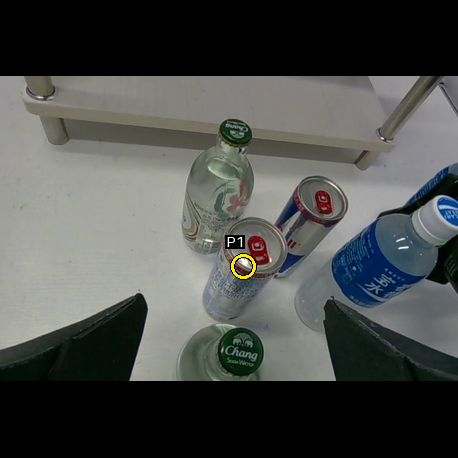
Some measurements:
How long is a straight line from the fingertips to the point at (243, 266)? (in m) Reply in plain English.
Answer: 0.094 m away.
